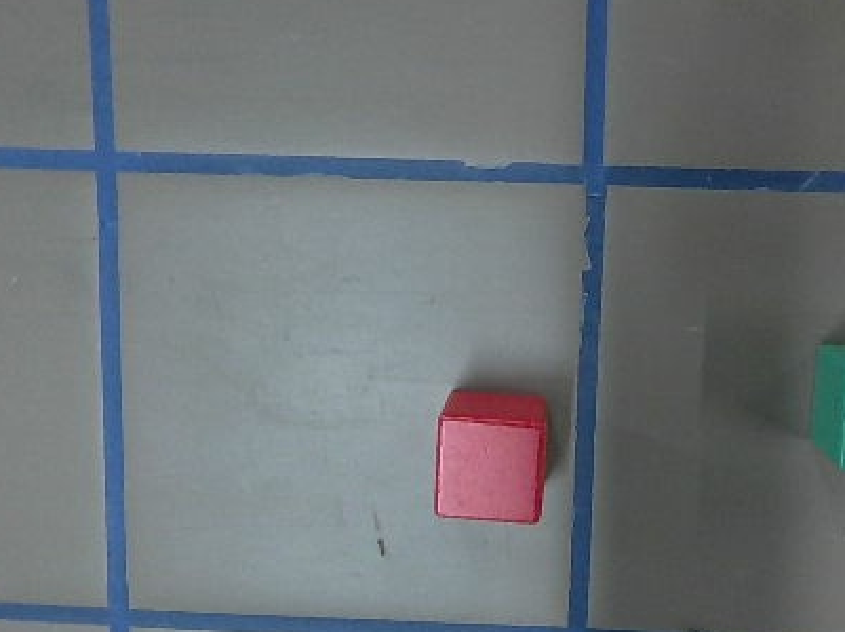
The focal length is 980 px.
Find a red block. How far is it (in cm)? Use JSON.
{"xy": [492, 432], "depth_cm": 44.2}
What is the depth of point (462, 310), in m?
0.484
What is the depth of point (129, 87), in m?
0.471
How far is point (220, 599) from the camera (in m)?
0.510
